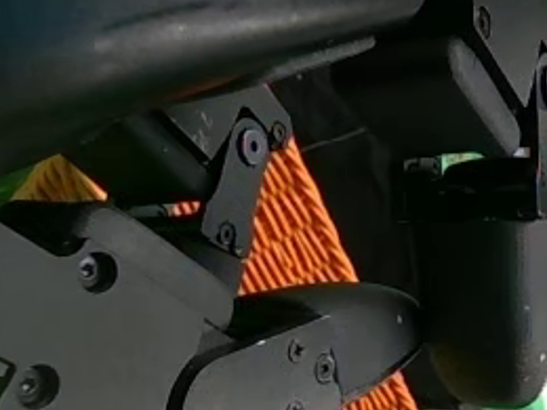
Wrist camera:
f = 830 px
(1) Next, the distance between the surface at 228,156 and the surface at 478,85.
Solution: 1.5 in
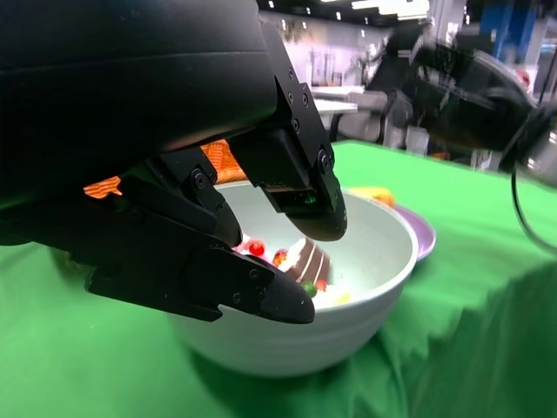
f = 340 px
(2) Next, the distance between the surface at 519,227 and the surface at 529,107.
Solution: 9.1 in
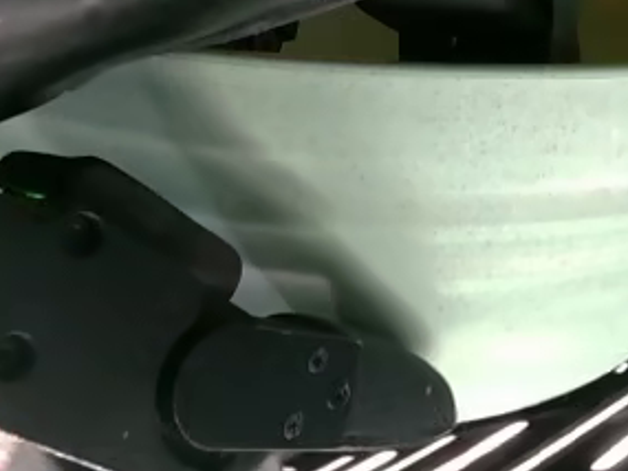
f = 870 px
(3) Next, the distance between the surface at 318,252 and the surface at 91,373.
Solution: 1.3 in
